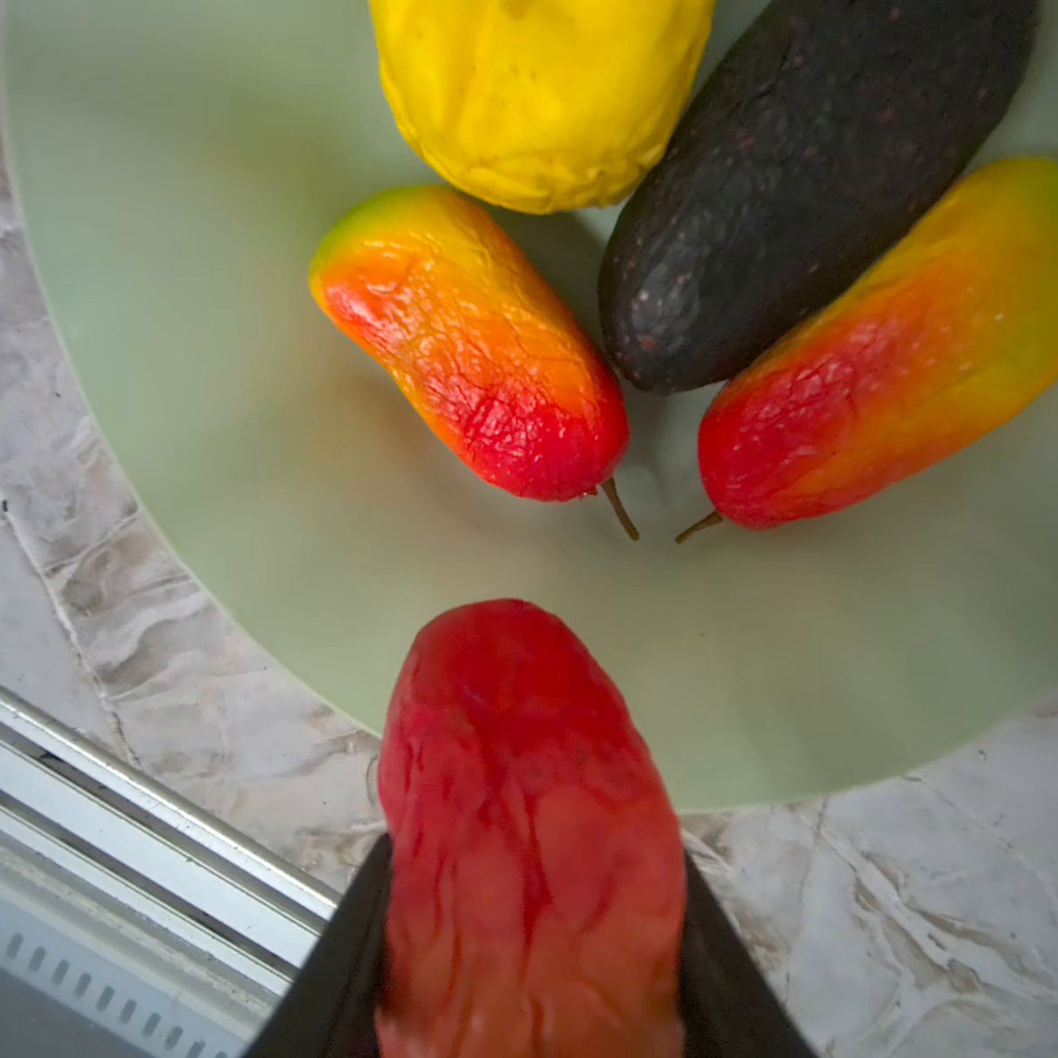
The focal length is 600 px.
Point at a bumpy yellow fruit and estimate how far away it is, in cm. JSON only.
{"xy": [537, 93], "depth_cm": 9.1}
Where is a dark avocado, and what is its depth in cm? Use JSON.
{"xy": [843, 115], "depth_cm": 9.9}
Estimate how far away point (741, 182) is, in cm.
10.3
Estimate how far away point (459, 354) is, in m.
0.125
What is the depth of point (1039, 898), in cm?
19.1
